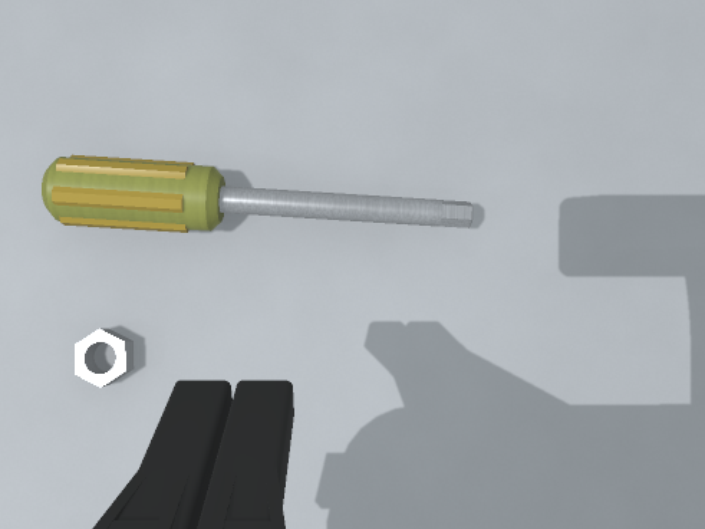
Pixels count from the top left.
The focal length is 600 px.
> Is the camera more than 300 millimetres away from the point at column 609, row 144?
no
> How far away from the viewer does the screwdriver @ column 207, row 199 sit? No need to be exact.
184 millimetres
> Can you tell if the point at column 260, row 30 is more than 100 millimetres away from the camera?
yes
